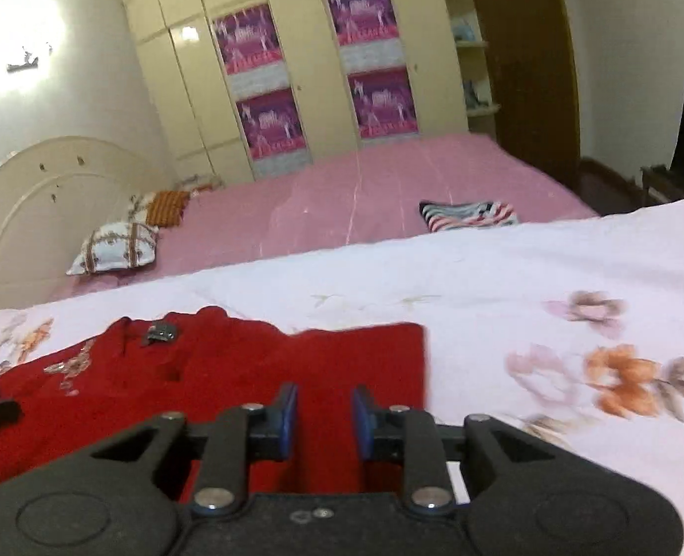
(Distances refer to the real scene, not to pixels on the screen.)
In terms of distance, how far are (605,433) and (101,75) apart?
2.547 meters

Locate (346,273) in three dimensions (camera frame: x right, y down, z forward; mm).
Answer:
(4, -4, 327)

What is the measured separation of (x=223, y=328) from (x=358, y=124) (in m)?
2.298

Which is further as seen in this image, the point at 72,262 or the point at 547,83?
the point at 547,83

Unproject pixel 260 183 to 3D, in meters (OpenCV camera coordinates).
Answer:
(-0.436, -0.514, 1.916)

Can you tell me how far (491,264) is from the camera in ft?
0.949

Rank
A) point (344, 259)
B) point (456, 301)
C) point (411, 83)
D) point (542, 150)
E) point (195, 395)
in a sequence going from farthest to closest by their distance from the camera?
point (542, 150)
point (411, 83)
point (344, 259)
point (456, 301)
point (195, 395)

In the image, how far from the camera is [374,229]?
93.0 cm

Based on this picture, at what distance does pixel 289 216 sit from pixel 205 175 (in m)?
1.643

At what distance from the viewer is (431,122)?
7.434 feet

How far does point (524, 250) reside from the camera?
0.975 feet

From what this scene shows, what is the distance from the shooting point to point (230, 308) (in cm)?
32.2

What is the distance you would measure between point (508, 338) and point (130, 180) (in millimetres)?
2217

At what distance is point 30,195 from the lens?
1.142 m

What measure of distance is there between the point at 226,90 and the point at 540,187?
205.4 centimetres

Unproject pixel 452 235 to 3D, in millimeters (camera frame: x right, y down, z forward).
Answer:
(107, -43, 346)

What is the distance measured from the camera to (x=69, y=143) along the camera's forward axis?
1.381 metres

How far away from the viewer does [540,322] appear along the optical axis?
22.1cm

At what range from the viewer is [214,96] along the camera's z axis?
2.182 meters

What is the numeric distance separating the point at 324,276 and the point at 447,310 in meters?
0.122

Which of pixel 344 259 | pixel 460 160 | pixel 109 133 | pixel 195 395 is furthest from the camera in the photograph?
pixel 109 133

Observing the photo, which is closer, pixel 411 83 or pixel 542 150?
pixel 411 83

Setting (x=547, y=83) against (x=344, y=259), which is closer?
(x=344, y=259)
